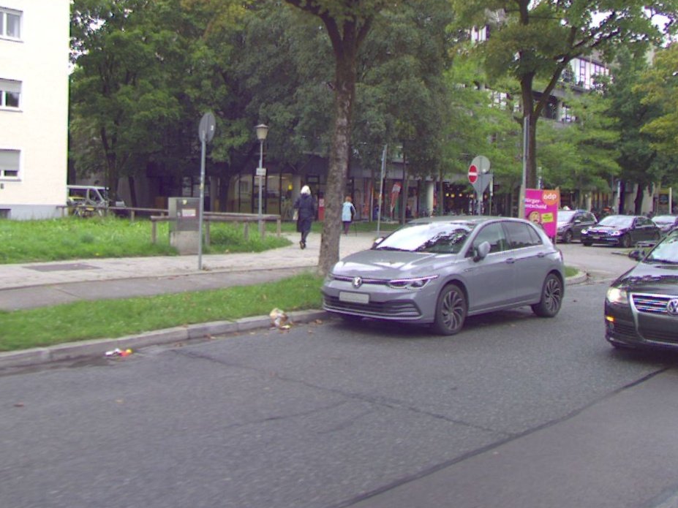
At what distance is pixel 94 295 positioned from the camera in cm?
994

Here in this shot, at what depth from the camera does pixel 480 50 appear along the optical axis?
17.5m

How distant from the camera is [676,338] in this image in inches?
306

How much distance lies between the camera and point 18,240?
49.0ft

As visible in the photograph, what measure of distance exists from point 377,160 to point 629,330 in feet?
74.3

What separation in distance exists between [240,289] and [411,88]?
2046 cm

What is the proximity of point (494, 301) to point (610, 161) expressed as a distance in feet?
163

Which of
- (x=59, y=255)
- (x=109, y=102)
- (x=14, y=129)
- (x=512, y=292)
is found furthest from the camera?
(x=109, y=102)

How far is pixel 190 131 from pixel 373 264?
33.4 meters

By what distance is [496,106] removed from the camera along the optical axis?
4520 cm

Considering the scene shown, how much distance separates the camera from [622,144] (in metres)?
62.0

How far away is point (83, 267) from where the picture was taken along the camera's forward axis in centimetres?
1287

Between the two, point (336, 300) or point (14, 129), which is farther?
point (14, 129)

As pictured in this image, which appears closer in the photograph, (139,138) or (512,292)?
(512,292)

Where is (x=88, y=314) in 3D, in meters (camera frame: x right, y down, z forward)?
(-3.07, 0.73, 8.63)

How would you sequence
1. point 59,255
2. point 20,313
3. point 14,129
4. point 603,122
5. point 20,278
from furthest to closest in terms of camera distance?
point 603,122, point 14,129, point 59,255, point 20,278, point 20,313

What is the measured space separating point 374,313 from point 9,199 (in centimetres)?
2469

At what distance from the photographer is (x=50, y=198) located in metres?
30.6

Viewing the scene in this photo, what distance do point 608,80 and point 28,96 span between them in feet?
158

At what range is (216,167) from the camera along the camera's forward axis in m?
41.8

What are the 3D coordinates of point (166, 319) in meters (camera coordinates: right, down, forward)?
(-2.12, 0.78, 8.80)

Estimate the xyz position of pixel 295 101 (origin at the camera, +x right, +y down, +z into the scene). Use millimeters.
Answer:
(-2103, -6935, 34157)

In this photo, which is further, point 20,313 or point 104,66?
point 104,66
